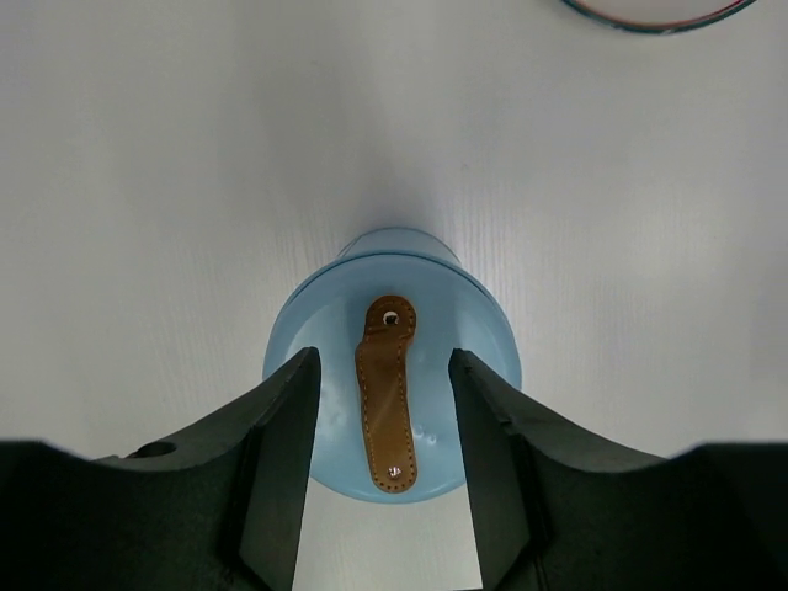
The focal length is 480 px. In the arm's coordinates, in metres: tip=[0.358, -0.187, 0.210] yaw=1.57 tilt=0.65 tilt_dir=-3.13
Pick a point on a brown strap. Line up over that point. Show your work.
Brown strap: pixel (389, 329)
Going straight down, the gripper lands at: (390, 338)
Gap right in the picture: about 0.000 m
Gap up in the picture: about 0.002 m
Picture right, in the arm's axes = (cos(yaw), sin(yaw)) = (cos(1.57), sin(1.57)) = (0.001, 1.000)
Picture up, in the arm's axes = (-sin(yaw), cos(yaw)) = (-1.000, 0.001)
Move = gap right * picture right + gap up * picture up = 0.000 * (0.001, 1.000) + 0.002 * (-1.000, 0.001) = (-0.002, 0.000) m
Goal = tip + move = (0.358, -0.187) + (-0.002, 0.000) = (0.356, -0.187) m
Length of the move = sqrt((-0.002)^2 + 0.000^2) = 0.002 m
Already lined up (within 0.02 m)? 0.002 < 0.02, so yes
